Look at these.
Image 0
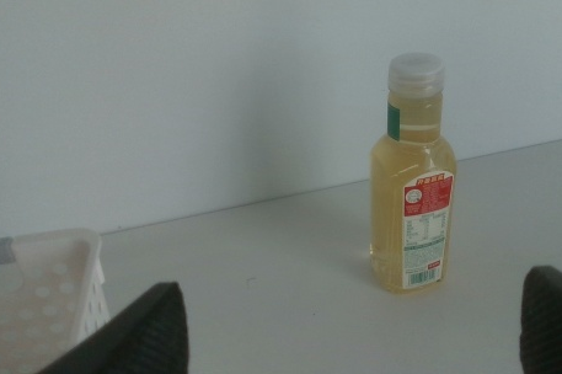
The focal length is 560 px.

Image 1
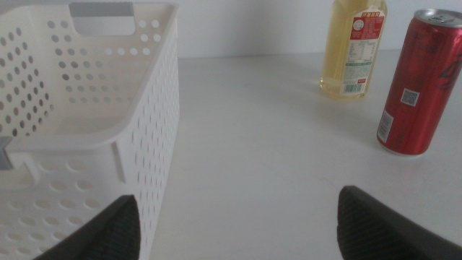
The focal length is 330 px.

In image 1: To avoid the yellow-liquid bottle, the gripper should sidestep left.
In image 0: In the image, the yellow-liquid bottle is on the right.
